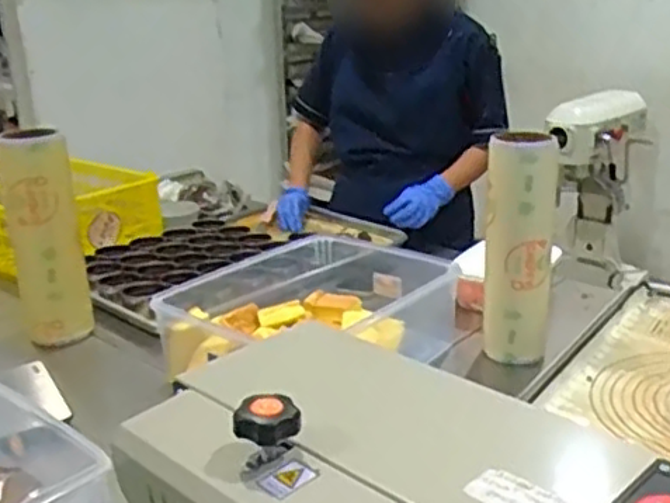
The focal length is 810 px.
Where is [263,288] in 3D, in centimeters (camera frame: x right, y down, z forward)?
(-12.1, 6.3, 137.5)

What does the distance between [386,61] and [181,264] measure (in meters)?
0.650

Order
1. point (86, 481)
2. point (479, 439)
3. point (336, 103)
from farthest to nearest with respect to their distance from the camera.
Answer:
point (336, 103)
point (86, 481)
point (479, 439)

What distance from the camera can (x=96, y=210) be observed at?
1551mm

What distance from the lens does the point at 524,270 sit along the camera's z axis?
1.090 m

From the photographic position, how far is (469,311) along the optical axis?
4.248ft

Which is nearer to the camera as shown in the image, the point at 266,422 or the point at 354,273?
the point at 266,422

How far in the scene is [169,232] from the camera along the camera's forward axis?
1644 millimetres

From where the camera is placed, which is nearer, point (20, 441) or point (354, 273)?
point (20, 441)

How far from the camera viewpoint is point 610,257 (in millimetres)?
2818

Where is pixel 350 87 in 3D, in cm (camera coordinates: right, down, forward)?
(3.6, -37.4, 184.4)

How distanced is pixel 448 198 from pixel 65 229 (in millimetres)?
784

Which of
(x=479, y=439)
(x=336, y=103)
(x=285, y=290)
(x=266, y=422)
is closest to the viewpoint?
(x=266, y=422)

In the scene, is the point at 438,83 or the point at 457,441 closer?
the point at 457,441

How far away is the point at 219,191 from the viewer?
6.235 feet

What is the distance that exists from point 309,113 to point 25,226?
93.6cm

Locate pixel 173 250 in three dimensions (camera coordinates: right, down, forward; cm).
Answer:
(-30.8, -0.1, 155.8)

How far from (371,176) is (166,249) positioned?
0.474 meters

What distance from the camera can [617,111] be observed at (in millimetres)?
2662

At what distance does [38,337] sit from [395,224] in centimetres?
73.6

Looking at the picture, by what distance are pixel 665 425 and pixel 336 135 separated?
3.635 ft

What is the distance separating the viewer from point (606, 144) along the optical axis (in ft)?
8.546

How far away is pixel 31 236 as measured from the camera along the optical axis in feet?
3.953
